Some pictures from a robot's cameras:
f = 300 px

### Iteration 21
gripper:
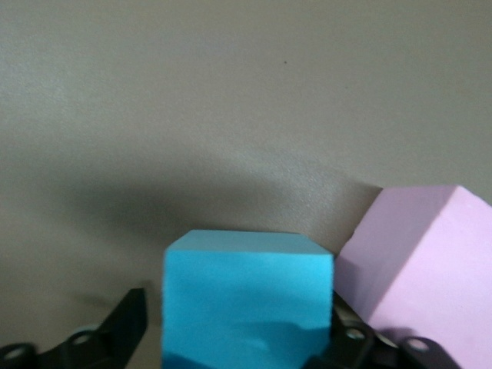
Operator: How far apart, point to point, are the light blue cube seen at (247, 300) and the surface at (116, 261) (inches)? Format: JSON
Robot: {"estimate_in": 3.6}
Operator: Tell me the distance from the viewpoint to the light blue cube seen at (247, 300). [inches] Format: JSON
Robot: {"estimate_in": 4.1}
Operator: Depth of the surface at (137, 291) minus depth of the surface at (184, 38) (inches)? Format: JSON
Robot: {"estimate_in": -0.9}

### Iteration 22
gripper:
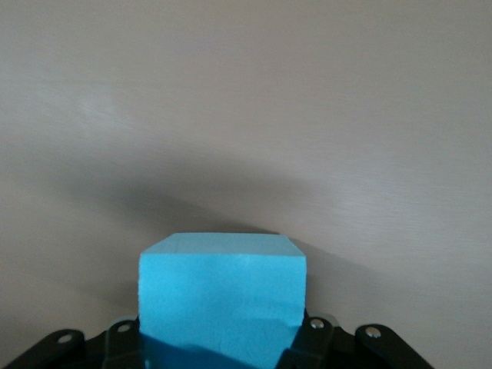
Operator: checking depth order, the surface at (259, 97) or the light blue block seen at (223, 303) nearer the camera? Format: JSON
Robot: {"estimate": "light blue block seen at (223, 303)"}
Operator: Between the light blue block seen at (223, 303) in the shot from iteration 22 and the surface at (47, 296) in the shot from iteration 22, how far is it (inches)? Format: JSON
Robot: {"estimate_in": 5.6}
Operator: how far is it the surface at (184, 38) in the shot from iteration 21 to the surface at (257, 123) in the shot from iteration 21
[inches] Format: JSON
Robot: {"estimate_in": 2.5}
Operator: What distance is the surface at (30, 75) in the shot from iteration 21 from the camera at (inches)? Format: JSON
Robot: {"estimate_in": 6.4}
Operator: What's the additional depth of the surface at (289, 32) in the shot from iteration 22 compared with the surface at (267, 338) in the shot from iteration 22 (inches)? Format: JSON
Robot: {"estimate_in": 2.7}
